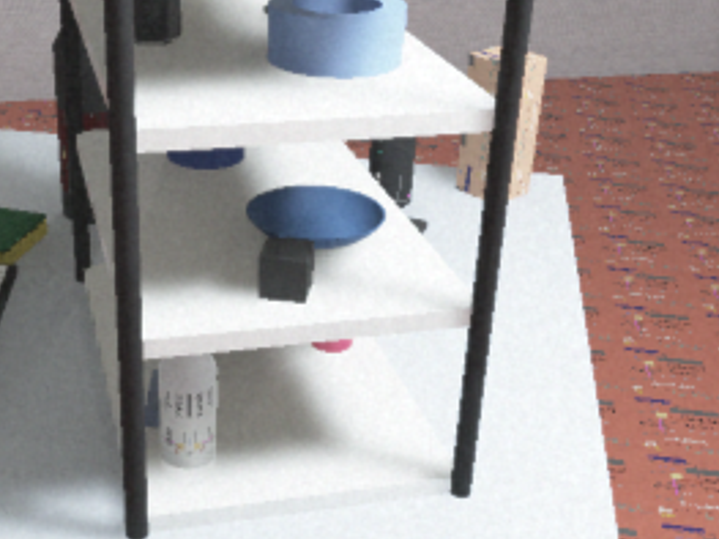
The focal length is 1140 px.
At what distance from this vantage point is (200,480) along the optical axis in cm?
99.7

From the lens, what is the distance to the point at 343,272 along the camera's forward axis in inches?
39.32

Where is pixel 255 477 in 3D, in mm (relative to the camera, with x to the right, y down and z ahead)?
(-92, 184, 1006)

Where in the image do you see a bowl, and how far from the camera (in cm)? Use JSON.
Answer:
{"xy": [315, 214], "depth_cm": 109.7}

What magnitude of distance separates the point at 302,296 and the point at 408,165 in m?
0.678

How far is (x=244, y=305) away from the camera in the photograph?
933 millimetres

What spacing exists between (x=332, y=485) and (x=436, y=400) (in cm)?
20.4

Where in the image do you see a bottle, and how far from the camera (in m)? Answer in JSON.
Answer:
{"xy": [187, 409], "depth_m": 0.983}

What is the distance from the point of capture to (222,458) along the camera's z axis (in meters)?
1.028

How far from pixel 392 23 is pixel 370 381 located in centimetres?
38.9

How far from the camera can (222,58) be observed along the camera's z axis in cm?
96.6

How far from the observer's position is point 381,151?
5.151 ft

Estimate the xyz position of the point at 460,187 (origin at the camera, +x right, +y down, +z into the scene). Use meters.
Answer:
(0.145, -0.119, 1.684)

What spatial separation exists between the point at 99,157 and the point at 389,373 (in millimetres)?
386

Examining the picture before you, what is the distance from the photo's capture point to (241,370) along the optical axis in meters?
1.166

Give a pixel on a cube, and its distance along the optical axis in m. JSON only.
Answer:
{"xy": [285, 269], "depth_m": 0.928}

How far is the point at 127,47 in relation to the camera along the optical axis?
2.499 ft
